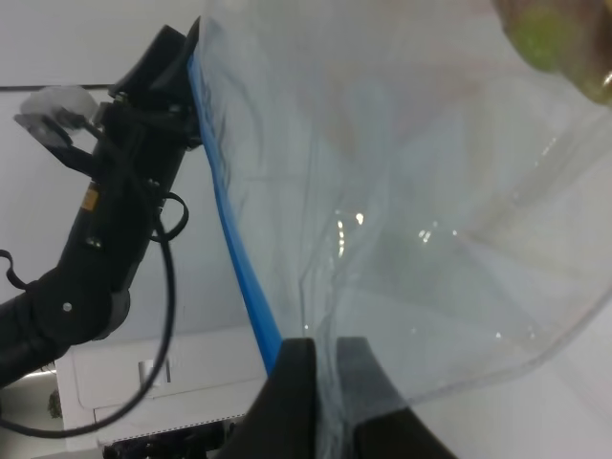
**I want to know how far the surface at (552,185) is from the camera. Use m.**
~0.255 meters

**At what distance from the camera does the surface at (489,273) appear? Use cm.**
~27.5 centimeters

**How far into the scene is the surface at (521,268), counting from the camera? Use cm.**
~26.5 centimeters

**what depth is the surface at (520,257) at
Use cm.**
~26.5 centimeters

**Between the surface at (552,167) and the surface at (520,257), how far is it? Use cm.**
~4.2 centimeters

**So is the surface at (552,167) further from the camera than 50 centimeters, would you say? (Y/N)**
N

